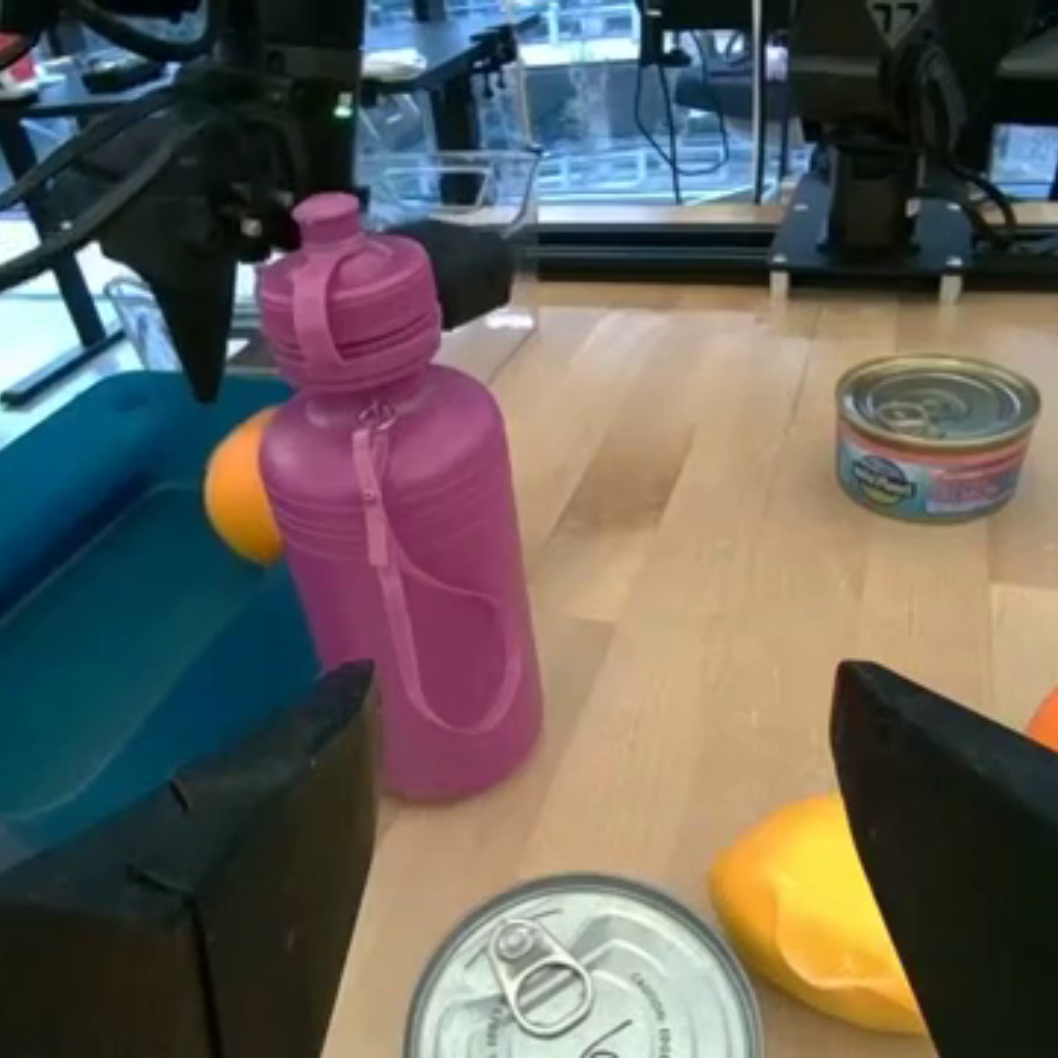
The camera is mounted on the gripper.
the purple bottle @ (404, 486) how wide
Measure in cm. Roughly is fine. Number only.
7
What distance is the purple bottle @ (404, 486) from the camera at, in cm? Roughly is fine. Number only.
25
